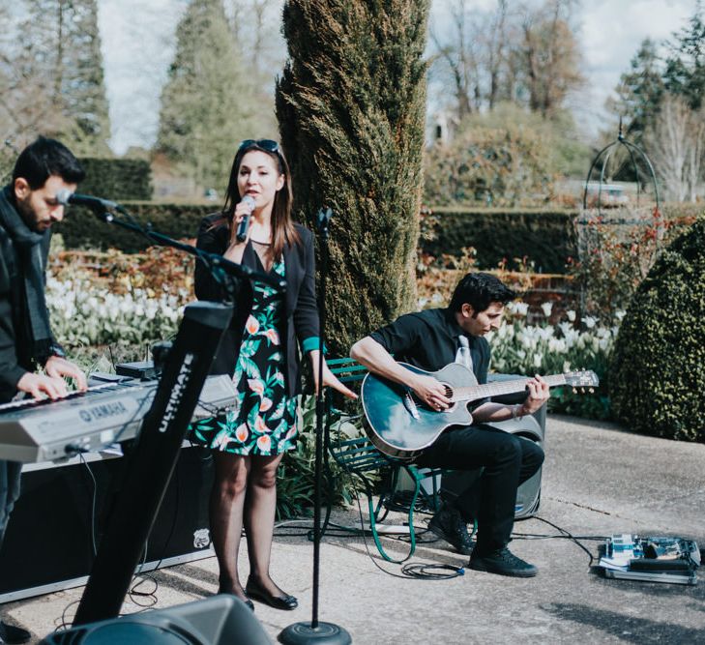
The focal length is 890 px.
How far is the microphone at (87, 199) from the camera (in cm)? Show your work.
Opposite edges: (55, 197), (118, 204)
Physical size across the line of sight ≈ 16.3 cm
Size in pixels = √((118 − 55)² + (204 − 197)²) = 63 px
Depth = focal length × physical size ÷ size in pixels = 890 × 16.3 ÷ 63 = 230.3 cm
